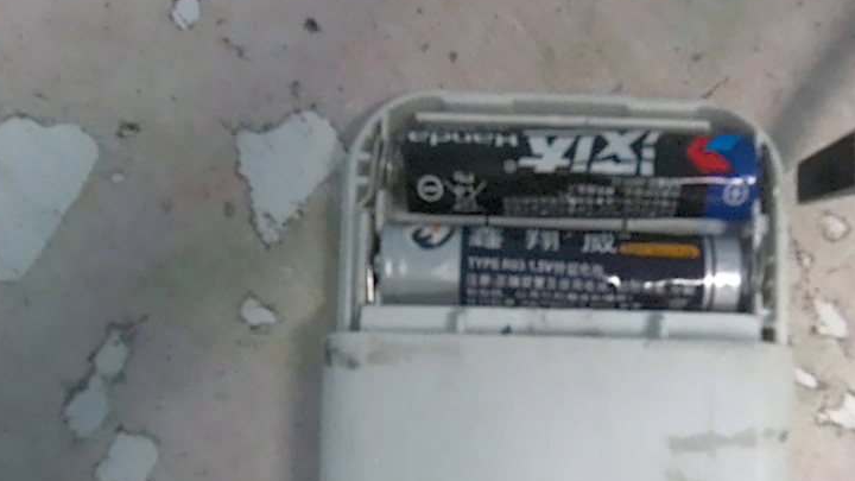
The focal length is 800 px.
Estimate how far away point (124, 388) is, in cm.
10.5
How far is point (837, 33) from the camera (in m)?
0.109
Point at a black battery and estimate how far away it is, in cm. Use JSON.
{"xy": [530, 170], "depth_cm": 9.5}
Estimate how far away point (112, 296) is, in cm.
10.6
